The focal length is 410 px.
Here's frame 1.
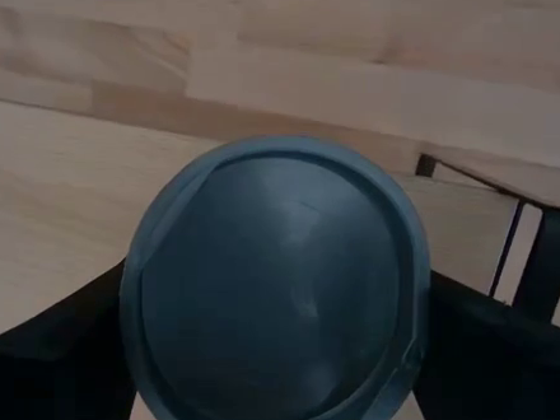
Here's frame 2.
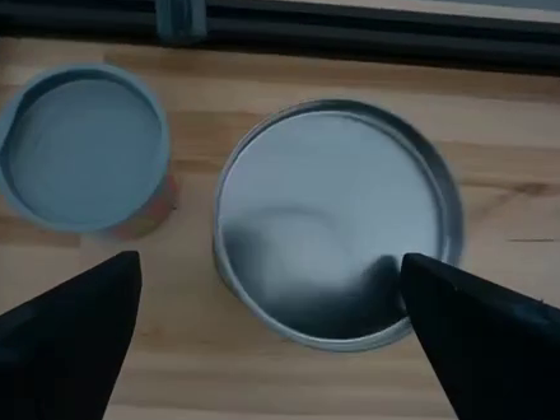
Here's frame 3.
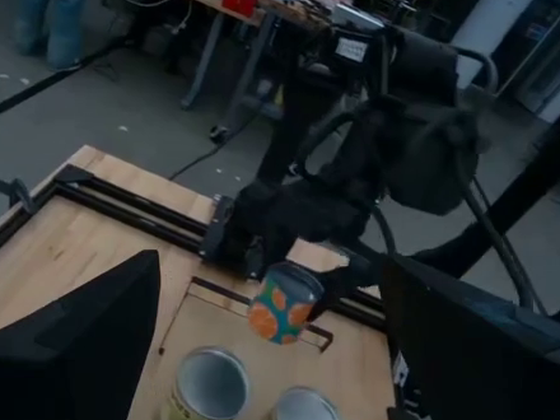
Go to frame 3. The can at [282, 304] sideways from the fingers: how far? 3.1 centimetres right.
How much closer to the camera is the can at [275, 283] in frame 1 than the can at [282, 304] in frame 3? 31.7 centimetres.
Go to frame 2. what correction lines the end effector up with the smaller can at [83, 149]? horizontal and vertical 7.0 centimetres left, 2.1 centimetres up.
